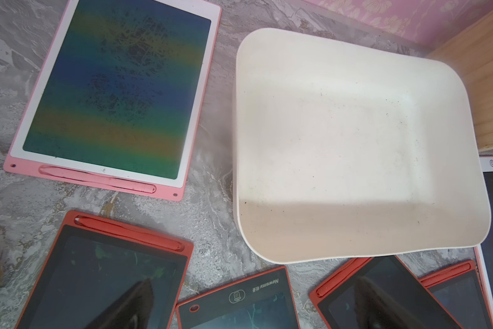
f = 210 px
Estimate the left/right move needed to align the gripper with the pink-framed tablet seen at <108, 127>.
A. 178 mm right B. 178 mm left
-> B. 178 mm left
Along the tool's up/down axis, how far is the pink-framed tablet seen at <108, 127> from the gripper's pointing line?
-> 15 mm up
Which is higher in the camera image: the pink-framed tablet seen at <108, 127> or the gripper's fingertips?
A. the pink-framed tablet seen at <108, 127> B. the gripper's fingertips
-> A. the pink-framed tablet seen at <108, 127>
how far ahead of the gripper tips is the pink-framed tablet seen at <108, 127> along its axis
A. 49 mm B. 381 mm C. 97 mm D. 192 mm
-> D. 192 mm
